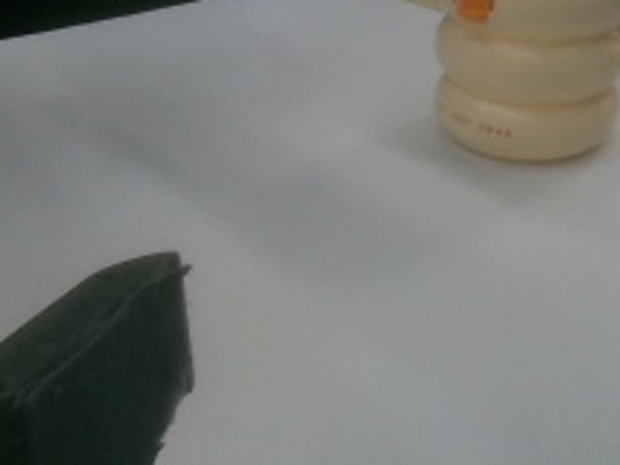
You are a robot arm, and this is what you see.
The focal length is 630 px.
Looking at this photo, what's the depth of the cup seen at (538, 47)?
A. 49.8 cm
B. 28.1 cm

B. 28.1 cm

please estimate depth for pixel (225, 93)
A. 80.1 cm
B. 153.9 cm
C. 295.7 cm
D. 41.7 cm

D. 41.7 cm

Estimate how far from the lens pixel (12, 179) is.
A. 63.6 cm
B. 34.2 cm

B. 34.2 cm

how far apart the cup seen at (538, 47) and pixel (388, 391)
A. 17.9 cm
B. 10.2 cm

A. 17.9 cm

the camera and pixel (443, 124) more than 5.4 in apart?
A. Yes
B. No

A. Yes

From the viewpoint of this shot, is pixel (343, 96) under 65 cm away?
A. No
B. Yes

B. Yes

